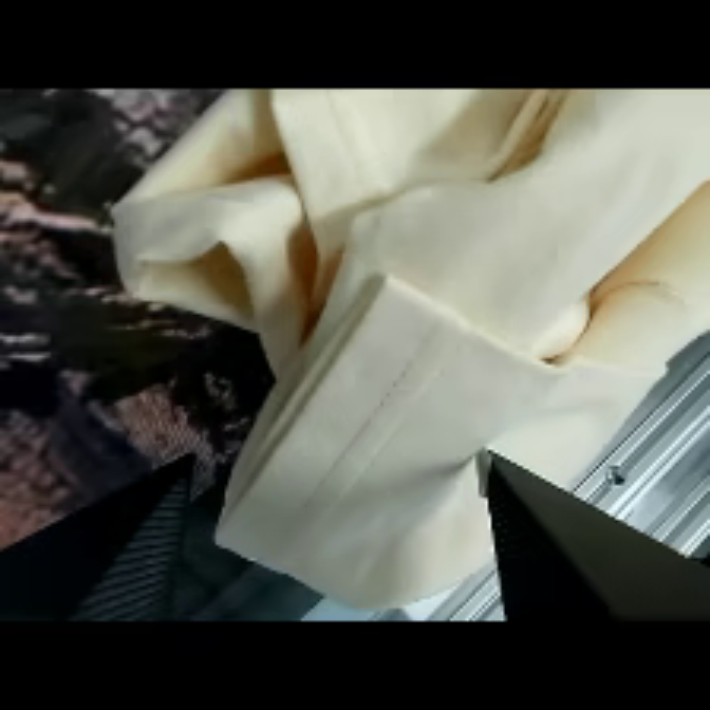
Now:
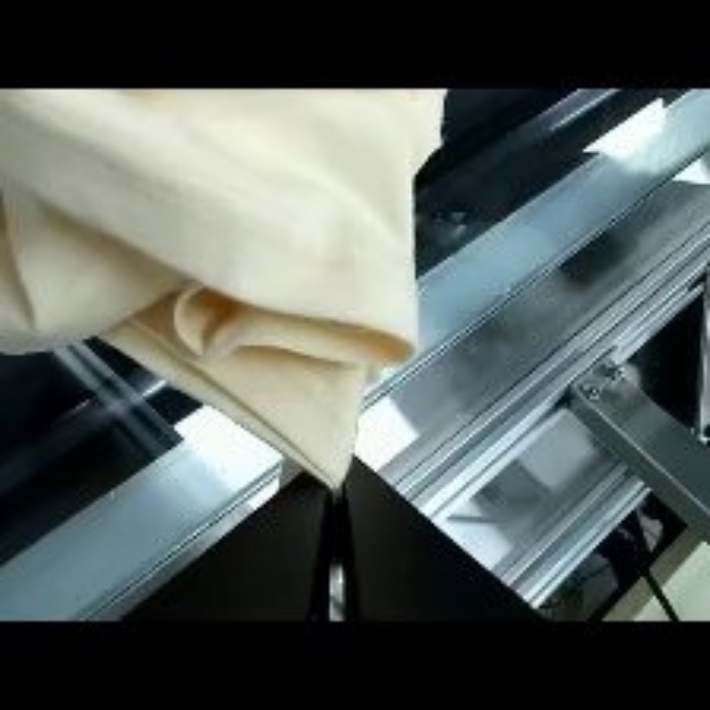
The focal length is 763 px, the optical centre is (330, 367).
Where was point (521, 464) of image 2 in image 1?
out of view
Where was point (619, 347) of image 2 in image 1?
out of view
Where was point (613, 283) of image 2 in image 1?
out of view
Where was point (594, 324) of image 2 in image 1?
out of view
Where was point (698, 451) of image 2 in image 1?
out of view
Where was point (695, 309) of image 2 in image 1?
out of view
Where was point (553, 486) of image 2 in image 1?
out of view
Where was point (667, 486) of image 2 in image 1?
out of view
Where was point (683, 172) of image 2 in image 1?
out of view
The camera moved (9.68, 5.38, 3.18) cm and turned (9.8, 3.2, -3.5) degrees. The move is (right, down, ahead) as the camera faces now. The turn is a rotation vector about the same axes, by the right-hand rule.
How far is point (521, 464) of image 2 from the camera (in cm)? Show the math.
Match in image 1: out of view, so can't triangulate
Depth: about 38.9 cm
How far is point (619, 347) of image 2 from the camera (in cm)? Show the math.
Match in image 1: out of view, so can't triangulate
Depth: about 39.4 cm
